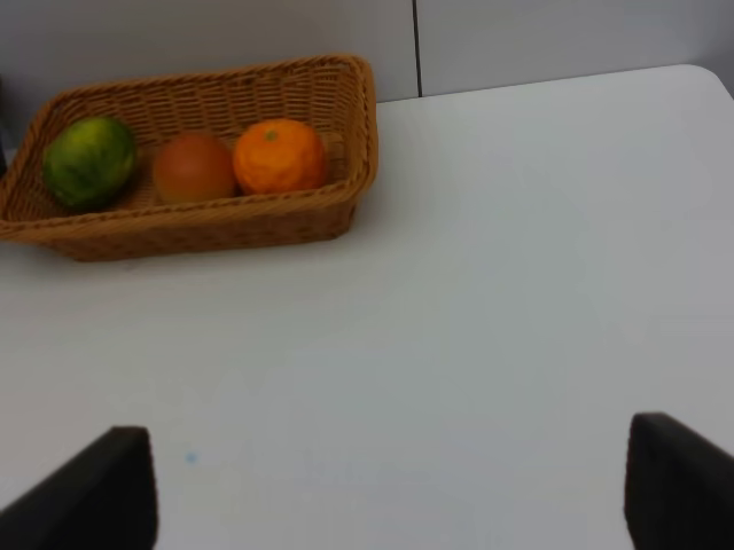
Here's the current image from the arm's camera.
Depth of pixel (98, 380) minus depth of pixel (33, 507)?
398 millimetres
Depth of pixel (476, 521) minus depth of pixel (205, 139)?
-200 millimetres
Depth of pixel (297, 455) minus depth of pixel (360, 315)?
-73 millimetres
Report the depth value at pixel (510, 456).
413 millimetres
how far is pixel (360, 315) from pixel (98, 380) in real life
190 millimetres
